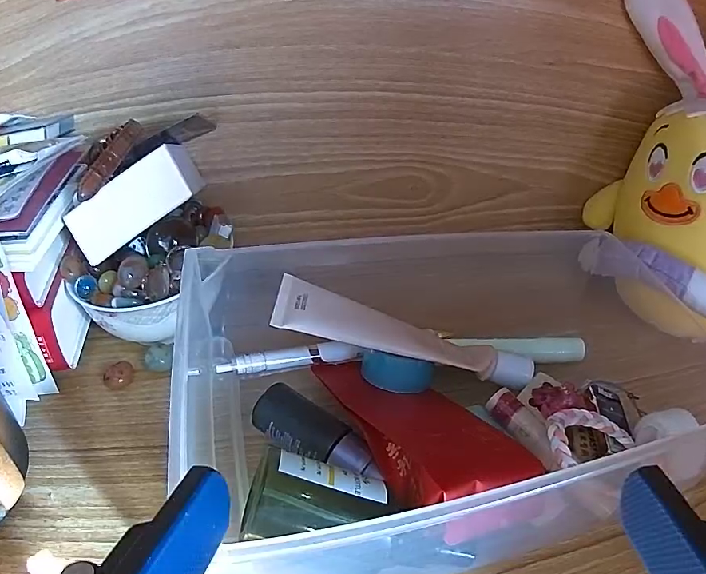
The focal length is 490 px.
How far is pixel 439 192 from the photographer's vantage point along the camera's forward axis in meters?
0.36

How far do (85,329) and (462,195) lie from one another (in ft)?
0.93

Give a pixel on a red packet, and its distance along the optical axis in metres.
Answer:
(435, 437), 0.193 metres

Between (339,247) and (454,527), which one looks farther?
(339,247)

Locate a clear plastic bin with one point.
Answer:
(699, 345)

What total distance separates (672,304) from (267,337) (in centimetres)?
22.9

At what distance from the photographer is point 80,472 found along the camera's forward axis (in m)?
0.21

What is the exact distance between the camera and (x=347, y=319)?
240 mm

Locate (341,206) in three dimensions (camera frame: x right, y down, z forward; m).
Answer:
(-0.009, -0.057, 0.348)

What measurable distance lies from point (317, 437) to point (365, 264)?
96mm

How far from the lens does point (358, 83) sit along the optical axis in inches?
11.90

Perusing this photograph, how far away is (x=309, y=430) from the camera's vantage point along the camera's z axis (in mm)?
209

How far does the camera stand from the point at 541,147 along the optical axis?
348mm

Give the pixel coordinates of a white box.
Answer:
[136,213]

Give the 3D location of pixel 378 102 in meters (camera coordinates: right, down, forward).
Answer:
(0.014, -0.123, 0.311)

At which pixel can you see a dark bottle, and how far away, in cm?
[307, 429], 20.9 cm

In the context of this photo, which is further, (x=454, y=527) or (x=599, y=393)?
(x=599, y=393)

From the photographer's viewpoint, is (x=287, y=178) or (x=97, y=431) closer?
(x=97, y=431)

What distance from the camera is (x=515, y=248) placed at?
0.27 m

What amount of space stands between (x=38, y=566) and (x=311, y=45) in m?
0.32

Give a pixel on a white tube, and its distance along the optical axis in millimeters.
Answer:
[379, 333], 242 millimeters

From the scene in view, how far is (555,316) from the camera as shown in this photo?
0.31m
